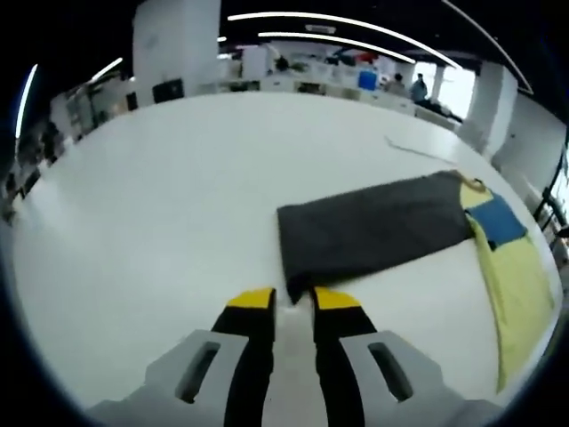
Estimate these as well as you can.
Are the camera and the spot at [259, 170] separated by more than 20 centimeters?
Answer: Yes.
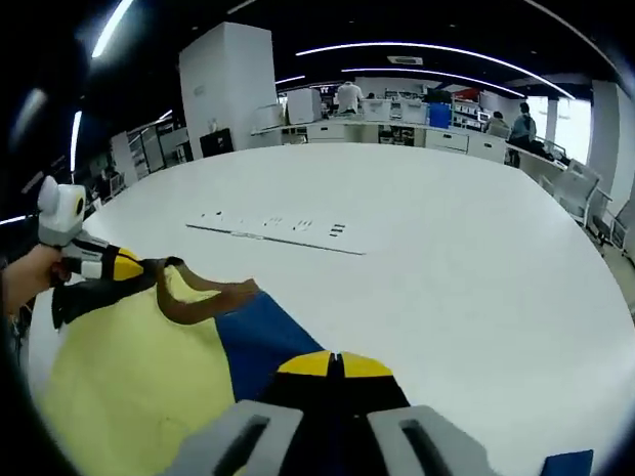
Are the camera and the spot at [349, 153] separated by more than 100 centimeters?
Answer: No.
